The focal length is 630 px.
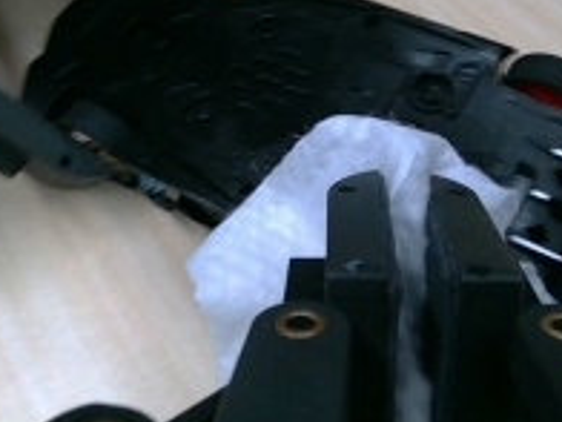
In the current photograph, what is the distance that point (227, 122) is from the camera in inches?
5.65

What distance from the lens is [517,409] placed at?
68mm

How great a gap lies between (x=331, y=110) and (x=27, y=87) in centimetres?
7.8

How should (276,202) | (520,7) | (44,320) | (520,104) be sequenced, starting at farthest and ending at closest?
(520,7)
(44,320)
(520,104)
(276,202)

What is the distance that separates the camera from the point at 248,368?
62 mm

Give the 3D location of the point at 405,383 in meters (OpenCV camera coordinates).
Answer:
(0.017, 0.023, 0.083)

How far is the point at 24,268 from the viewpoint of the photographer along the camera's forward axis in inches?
6.47

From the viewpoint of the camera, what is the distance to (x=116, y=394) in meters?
0.14

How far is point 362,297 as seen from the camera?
0.07 m

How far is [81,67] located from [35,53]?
59 mm

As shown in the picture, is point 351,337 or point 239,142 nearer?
point 351,337

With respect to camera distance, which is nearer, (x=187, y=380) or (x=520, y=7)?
(x=187, y=380)

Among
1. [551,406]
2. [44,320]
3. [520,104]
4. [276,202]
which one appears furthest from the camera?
[44,320]

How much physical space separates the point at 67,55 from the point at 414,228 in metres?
0.11

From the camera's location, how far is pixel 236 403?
0.187 ft

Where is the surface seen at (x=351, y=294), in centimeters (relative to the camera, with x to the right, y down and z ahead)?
(0.8, 0.9, 7.1)

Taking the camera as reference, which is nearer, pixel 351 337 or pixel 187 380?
pixel 351 337

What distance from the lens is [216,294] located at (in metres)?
0.09

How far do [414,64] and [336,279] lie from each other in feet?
0.28

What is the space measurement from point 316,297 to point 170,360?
77 mm

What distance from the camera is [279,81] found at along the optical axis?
0.15 metres

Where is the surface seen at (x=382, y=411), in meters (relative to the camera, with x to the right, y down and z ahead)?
(0.012, 0.024, 0.075)

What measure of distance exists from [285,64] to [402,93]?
2.9 cm
